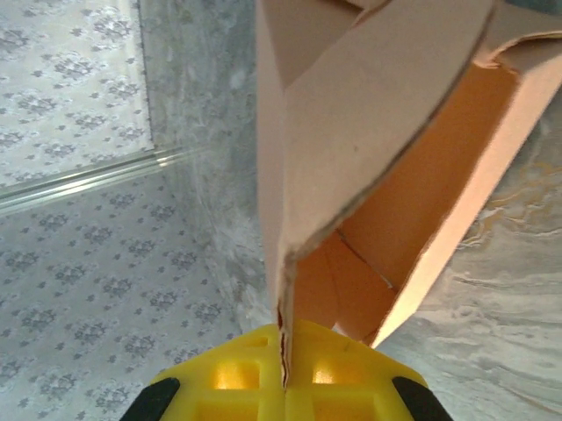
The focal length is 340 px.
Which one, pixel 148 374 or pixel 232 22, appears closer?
pixel 232 22

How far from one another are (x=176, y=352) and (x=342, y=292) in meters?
0.510

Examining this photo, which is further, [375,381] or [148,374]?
[148,374]

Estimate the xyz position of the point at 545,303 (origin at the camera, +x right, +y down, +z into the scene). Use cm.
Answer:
(9.9, 3.5, 12.7)

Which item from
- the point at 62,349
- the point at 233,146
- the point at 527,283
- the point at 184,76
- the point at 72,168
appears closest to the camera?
the point at 527,283

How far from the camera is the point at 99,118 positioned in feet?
2.000

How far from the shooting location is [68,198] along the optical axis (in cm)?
68.9

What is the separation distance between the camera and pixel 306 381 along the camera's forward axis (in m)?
0.063

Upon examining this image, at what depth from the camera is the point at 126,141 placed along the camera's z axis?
69.3 cm

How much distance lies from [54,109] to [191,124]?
288 millimetres

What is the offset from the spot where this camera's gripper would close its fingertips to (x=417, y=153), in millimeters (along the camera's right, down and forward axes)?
(56, -60, 51)

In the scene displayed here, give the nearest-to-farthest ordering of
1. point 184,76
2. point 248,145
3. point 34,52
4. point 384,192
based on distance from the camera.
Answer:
point 384,192, point 248,145, point 184,76, point 34,52

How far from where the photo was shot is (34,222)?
65.1 cm

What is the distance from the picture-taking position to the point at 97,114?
59.9cm

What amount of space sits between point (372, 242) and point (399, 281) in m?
0.026

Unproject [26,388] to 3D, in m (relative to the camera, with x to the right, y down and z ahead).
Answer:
(-0.401, 0.278, 0.533)

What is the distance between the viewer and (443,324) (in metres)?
0.176

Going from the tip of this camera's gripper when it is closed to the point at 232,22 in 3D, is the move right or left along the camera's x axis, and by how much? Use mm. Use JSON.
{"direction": "left", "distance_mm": 38}

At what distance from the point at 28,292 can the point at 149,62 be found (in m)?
0.449

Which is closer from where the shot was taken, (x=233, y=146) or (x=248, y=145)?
(x=248, y=145)

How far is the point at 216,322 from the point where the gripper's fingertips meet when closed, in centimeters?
59.5

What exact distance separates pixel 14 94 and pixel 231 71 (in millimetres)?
411

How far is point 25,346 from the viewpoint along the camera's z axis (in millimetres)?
557

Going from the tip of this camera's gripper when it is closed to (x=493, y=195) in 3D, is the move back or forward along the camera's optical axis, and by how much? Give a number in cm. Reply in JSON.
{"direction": "forward", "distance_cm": 3.7}

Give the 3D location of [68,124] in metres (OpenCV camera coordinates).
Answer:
(-0.369, -0.150, 0.585)

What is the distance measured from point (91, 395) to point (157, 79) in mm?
509

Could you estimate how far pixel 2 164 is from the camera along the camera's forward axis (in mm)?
588
